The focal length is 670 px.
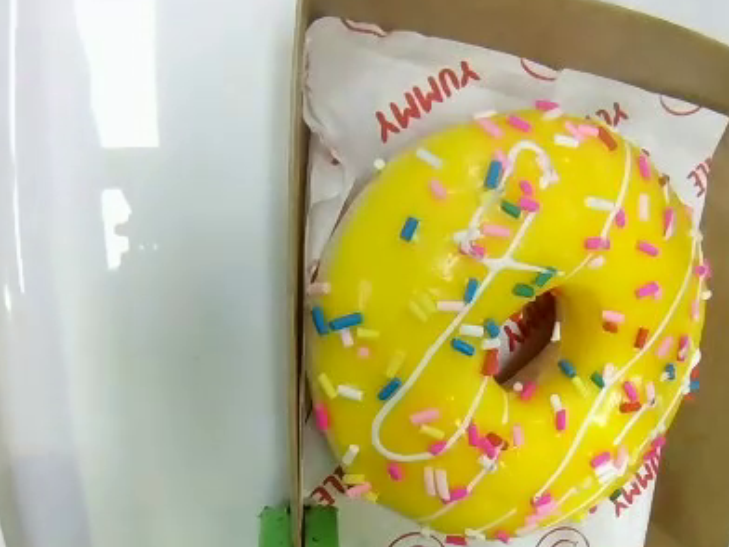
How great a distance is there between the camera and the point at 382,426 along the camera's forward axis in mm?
119

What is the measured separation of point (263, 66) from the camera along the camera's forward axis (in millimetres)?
131

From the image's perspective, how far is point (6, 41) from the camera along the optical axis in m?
0.112

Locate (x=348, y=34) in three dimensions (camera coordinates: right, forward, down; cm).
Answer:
(-0.3, 12.6, -4.7)

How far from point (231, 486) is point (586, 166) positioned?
10.2 centimetres

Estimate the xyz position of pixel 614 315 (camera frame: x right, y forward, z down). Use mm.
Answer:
(50, 127, 8)

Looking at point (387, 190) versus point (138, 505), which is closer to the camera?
point (387, 190)

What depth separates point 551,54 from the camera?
135mm

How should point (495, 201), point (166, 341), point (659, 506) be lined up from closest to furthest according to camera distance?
point (495, 201) → point (166, 341) → point (659, 506)

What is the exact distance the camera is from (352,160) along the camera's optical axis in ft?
0.413

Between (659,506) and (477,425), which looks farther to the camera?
(659,506)

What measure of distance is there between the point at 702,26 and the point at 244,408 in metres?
0.163

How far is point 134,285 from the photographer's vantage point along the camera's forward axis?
0.131m

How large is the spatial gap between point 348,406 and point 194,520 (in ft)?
0.177

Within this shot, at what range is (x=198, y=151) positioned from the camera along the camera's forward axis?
0.131m

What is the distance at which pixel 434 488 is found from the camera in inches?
4.81

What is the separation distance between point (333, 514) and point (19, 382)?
0.227ft

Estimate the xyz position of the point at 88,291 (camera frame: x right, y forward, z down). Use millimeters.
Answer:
(-56, 128, 3)

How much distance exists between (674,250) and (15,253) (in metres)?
0.131

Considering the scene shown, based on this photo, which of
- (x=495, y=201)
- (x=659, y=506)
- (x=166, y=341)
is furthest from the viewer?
(x=659, y=506)

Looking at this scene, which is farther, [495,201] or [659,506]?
[659,506]

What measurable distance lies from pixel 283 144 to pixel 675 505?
5.64 inches

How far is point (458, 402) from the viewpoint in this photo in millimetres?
119
